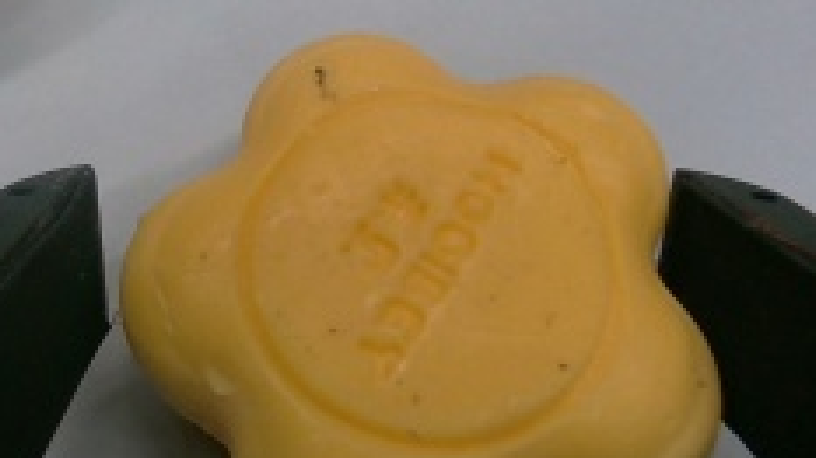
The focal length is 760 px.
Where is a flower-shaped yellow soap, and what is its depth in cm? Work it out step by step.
Position in the image: (404, 316)
Edge pixels: (168, 394), (665, 214)
Size in the image = sqrt((665 - 168)^2 + (394 - 214)^2) = 529 px
Real size ≈ 5.4 cm
Depth = focal length * real size / size in the image = 760 * 5.4 / 529 = 7.8 cm
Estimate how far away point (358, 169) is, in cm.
7.9
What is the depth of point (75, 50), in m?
0.132
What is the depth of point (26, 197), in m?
0.084
